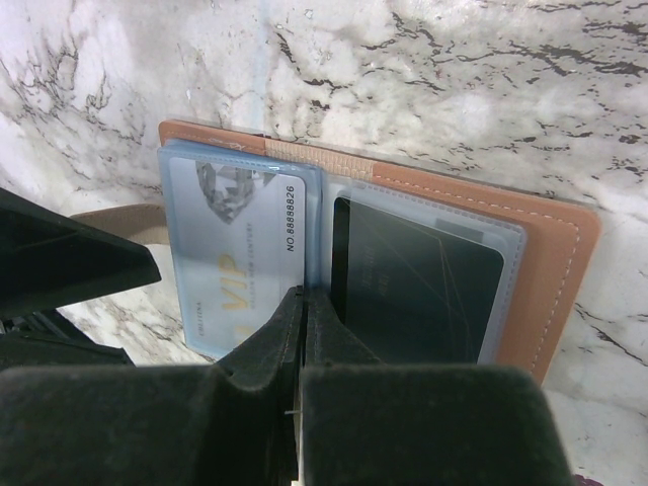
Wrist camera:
I want to know the distance between the gripper fingertips and the whitish credit card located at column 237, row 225. (Unit: mm) Tell me briefly.
The whitish credit card is 39 mm away.
